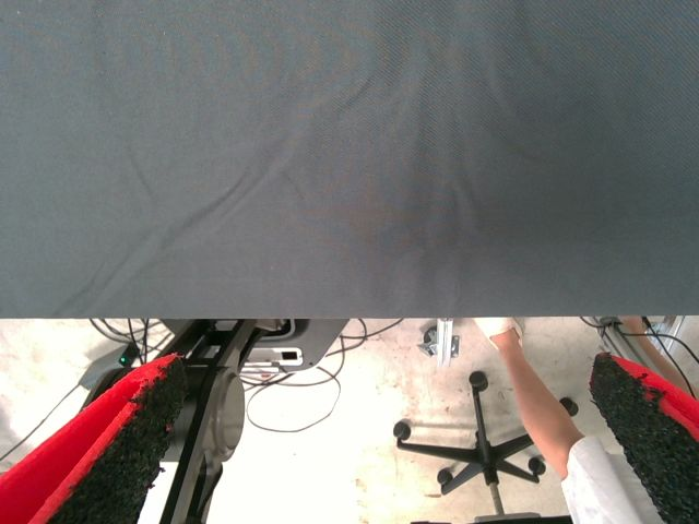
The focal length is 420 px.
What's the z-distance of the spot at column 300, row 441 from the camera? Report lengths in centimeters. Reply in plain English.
I'd say 161.5cm.
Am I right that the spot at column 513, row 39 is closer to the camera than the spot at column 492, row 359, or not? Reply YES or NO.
YES.
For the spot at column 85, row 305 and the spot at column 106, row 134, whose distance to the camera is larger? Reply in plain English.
My answer is the spot at column 85, row 305.
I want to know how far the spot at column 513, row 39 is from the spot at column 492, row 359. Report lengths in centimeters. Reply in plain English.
It comes to 132.6cm.
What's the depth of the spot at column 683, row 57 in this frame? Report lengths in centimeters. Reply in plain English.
Somewhere near 17.9cm.
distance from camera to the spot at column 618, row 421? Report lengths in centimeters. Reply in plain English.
The depth is 8.7cm.
